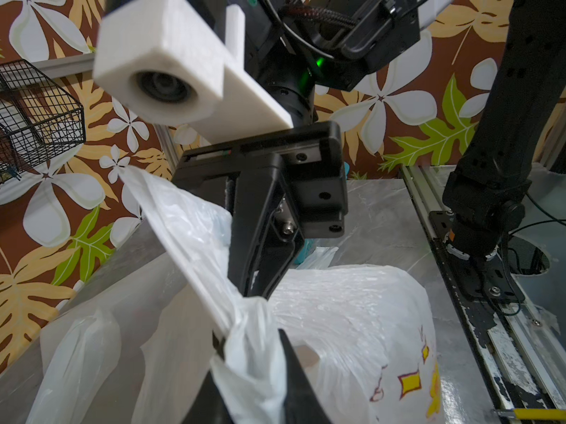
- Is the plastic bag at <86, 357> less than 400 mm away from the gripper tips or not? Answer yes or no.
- yes
